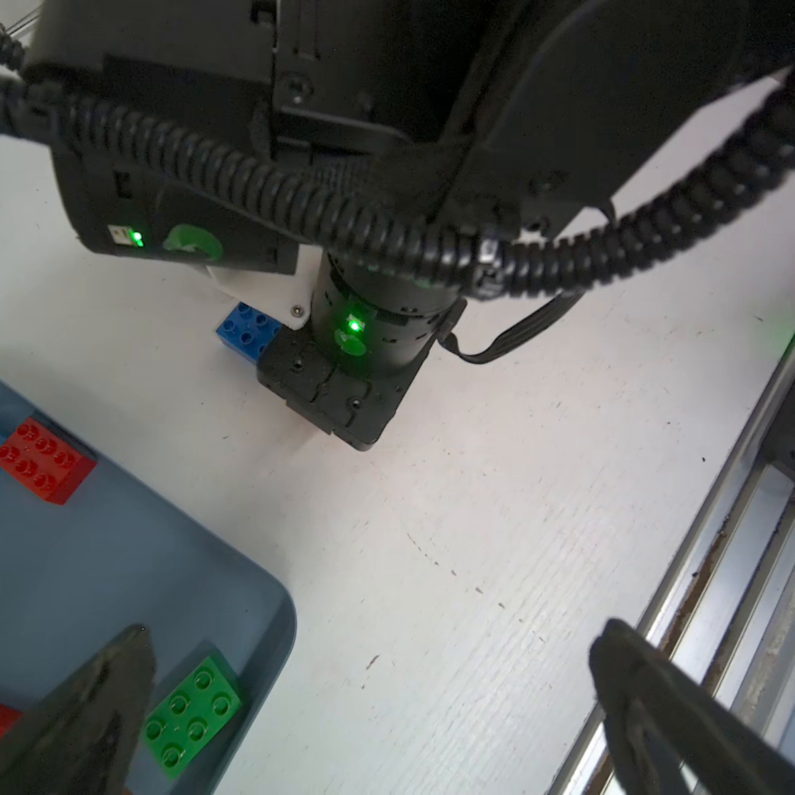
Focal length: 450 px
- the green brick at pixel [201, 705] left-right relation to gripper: left
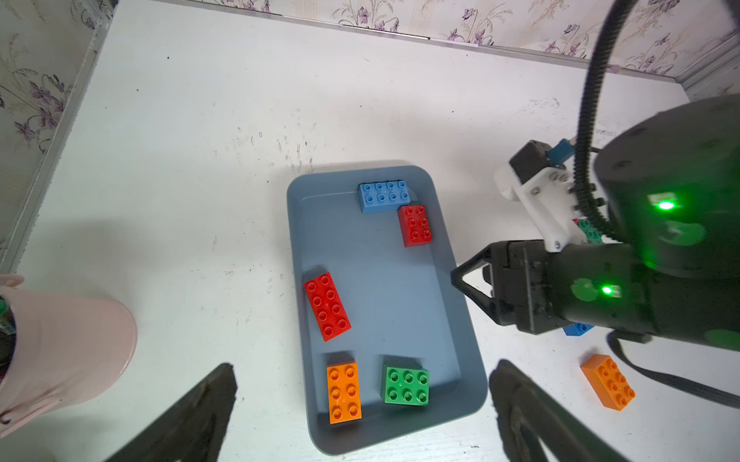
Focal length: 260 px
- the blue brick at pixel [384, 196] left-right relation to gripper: right
